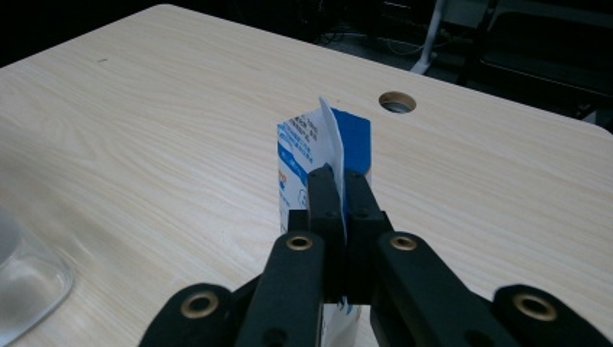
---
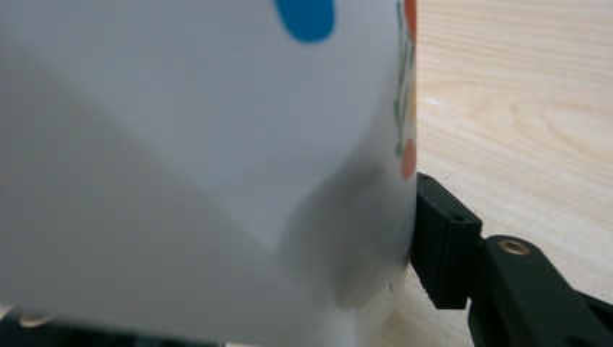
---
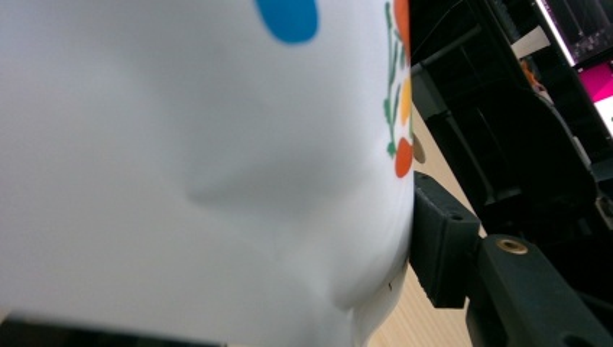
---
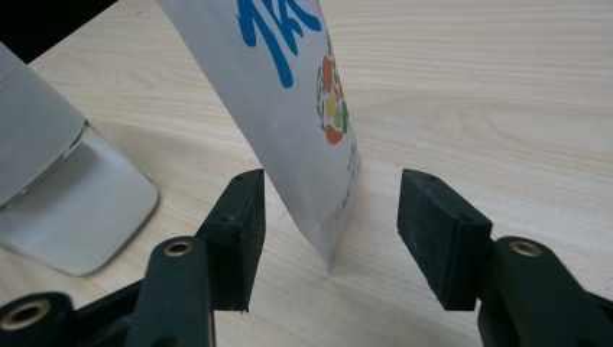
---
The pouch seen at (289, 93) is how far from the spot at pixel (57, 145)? about 12.4cm
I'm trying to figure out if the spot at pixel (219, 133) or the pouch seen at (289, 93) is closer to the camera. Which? the pouch seen at (289, 93)
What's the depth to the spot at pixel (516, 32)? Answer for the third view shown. about 142.7cm
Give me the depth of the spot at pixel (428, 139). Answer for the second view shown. about 16.6cm
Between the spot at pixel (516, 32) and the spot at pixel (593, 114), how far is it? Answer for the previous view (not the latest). about 51.6cm
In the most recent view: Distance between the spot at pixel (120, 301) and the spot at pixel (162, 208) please about 15.0cm
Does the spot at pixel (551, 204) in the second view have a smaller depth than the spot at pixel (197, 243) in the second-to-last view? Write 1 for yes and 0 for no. 0
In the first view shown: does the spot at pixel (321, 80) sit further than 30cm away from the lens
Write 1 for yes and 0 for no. 1
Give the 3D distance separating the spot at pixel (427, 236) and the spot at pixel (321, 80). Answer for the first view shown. about 27.2cm
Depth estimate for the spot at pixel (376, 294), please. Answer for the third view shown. about 8.3cm
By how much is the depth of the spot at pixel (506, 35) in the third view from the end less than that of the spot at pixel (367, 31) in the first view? 173.5cm
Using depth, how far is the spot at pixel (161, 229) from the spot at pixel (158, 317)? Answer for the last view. about 15.8cm
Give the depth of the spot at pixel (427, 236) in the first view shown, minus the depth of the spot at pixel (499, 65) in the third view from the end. 9.9cm
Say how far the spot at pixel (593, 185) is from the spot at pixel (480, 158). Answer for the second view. about 4.3cm
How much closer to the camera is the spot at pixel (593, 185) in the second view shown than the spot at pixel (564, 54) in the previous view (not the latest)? 127.7cm
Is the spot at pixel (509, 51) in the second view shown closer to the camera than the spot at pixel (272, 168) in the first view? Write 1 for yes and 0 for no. 1
